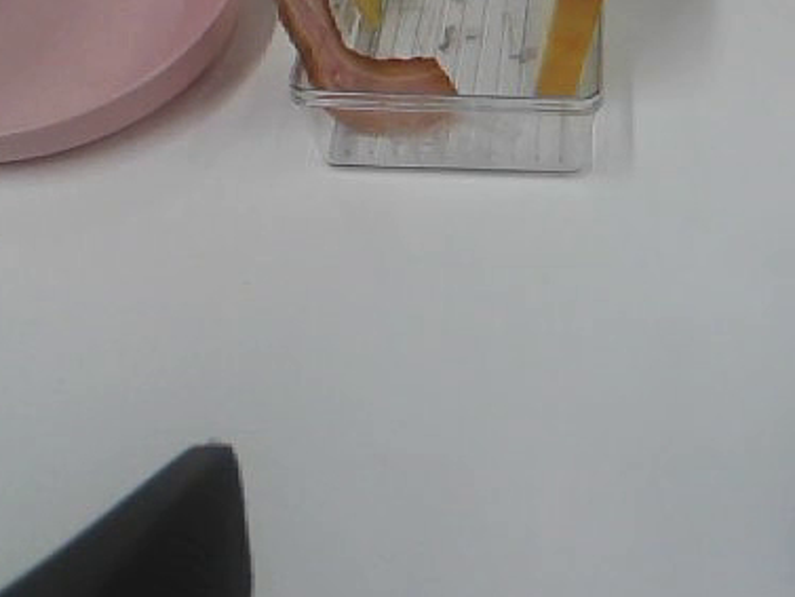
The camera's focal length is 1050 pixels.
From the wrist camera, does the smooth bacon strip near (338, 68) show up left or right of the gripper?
Left, I think.
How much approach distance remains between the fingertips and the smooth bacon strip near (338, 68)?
Something like 34.5 cm.
